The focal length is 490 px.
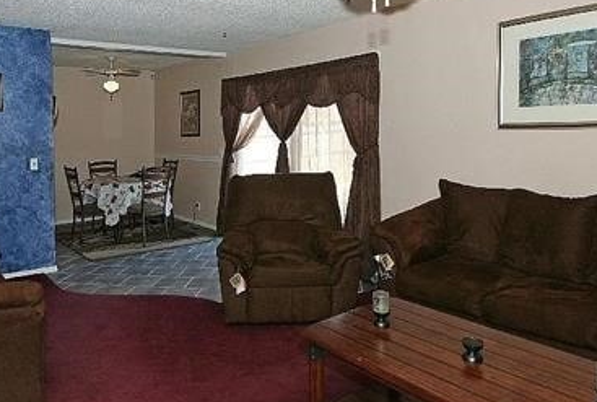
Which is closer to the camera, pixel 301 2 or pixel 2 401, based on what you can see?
pixel 2 401

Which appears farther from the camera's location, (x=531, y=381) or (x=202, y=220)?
(x=202, y=220)

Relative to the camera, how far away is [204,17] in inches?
180

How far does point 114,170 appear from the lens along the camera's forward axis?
25.6ft

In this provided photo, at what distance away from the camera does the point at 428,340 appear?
2.46m

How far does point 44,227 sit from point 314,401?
13.1 feet

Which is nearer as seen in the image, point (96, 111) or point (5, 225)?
point (5, 225)

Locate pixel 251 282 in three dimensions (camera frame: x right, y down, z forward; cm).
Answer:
(-37, 60, 382)

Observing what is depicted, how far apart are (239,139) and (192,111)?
1.47 metres

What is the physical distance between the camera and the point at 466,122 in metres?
4.17

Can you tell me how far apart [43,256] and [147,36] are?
2715 millimetres

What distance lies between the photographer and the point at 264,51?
20.0 feet

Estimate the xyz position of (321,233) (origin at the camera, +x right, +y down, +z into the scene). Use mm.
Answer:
(177, 253, 4182)

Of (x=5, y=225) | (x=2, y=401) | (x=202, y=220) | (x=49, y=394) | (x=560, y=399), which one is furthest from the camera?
(x=202, y=220)

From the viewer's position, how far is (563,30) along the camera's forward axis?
3.51 meters

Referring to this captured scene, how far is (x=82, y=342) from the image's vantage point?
11.6 feet

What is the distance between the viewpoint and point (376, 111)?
479 cm

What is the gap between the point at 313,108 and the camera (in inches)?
223

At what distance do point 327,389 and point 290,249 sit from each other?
4.50 ft

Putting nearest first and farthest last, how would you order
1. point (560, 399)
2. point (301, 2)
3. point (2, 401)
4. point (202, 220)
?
point (560, 399) → point (2, 401) → point (301, 2) → point (202, 220)

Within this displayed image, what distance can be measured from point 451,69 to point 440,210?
48.6 inches

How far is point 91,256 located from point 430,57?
14.2 ft

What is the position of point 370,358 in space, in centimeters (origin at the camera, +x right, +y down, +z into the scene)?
(30, 67, 224)
